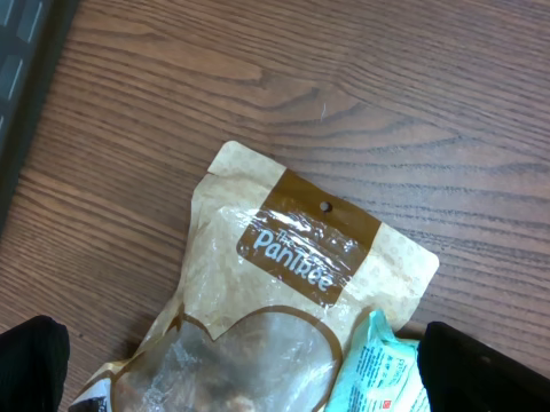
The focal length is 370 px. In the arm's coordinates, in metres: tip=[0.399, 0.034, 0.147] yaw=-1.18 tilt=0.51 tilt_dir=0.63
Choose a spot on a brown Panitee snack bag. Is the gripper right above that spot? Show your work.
Brown Panitee snack bag: pixel (296, 263)
Going straight down, the gripper lands at: (265, 272)
Error right in the picture ≈ 0.018 m
Error up in the picture ≈ 0.004 m
Picture right, in the arm's axes = (cos(yaw), sin(yaw)) = (cos(-1.18), sin(-1.18)) = (0.381, -0.925)
Picture up, in the arm's axes = (-sin(yaw), cos(yaw)) = (0.925, 0.381)
Move = error right × picture right + error up × picture up = 0.018 × (0.381, -0.925) + 0.004 × (0.925, 0.381) = (0.011, -0.015) m
Target = tip + move = (0.399, 0.034) + (0.011, -0.015) = (0.410, 0.019) m
Distance to move = √(0.011² + (-0.015)²) = 0.019 m
Lined up (within 0.02 m)? 0.019 < 0.02, so yes
